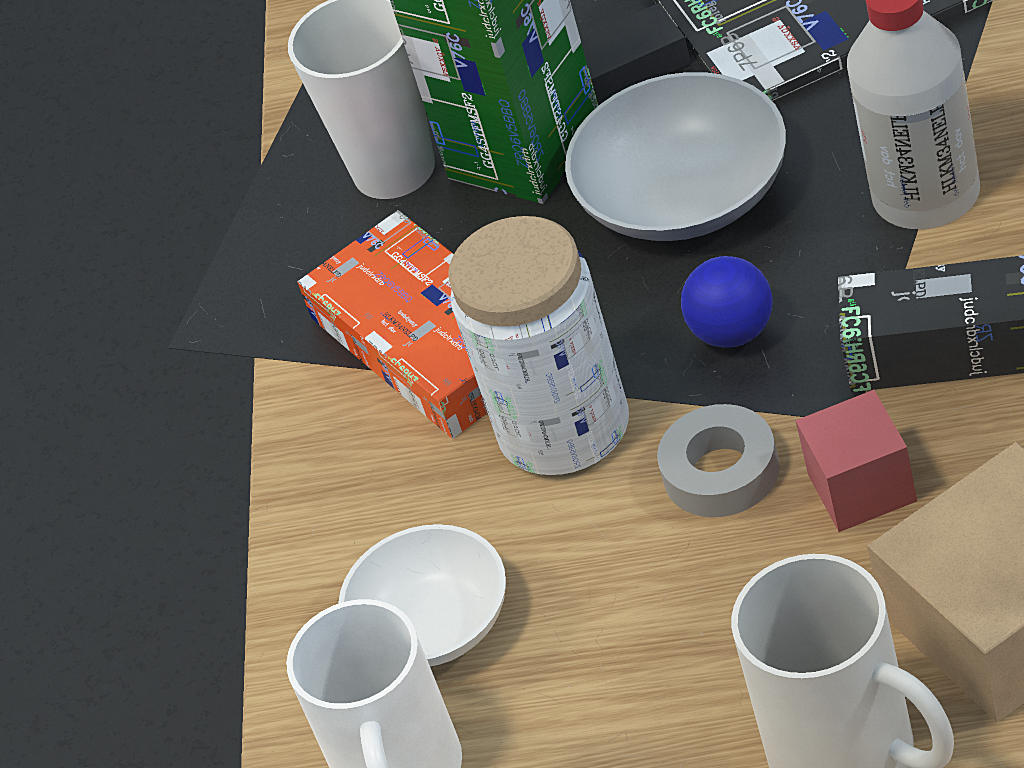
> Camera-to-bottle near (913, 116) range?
1.69 metres
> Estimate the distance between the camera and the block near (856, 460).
1.59 metres
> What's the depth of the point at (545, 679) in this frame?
1.60 metres
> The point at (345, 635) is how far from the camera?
1.55 metres
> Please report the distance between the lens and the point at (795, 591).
1.49 metres
